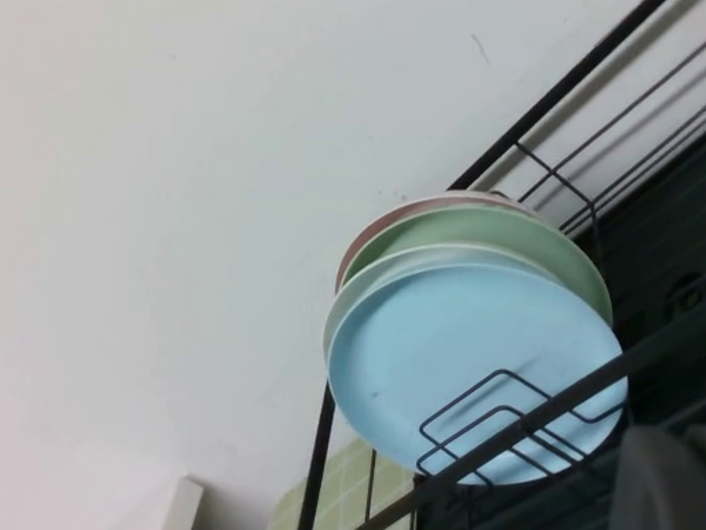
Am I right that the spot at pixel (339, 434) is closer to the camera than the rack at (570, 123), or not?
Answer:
No.
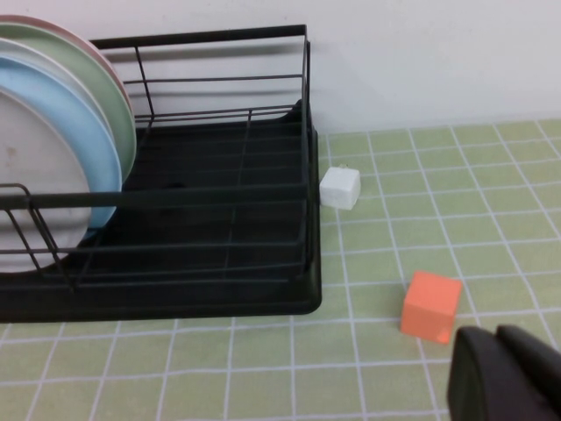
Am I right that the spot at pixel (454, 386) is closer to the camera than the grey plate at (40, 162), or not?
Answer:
Yes.
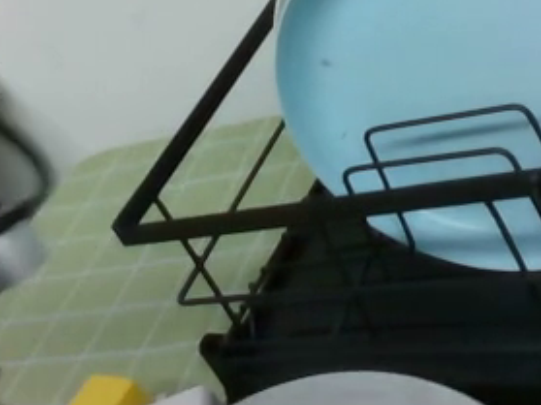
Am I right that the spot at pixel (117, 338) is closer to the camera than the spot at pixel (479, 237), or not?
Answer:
No.
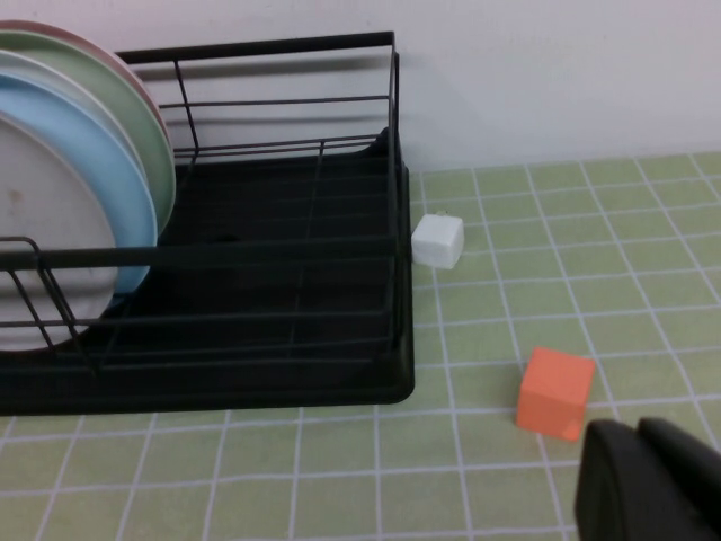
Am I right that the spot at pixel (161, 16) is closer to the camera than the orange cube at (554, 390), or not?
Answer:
No.
